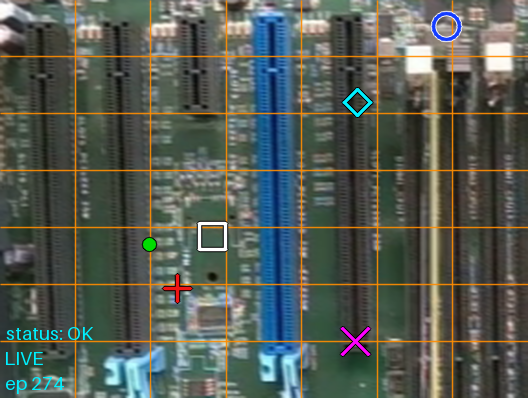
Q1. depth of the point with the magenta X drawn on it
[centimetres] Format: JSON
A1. {"estimate_cm": 19.6}

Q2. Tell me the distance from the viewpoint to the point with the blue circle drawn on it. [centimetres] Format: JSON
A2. {"estimate_cm": 19.6}

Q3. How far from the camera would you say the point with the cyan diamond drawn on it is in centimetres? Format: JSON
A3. {"estimate_cm": 19.6}

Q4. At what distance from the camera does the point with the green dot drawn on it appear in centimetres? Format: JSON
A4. {"estimate_cm": 21.0}

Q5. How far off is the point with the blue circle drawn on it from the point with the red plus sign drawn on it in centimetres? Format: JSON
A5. {"estimate_cm": 10.5}

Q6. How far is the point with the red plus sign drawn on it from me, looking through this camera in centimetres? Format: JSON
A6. {"estimate_cm": 21.0}

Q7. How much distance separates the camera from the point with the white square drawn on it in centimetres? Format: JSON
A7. {"estimate_cm": 20.8}

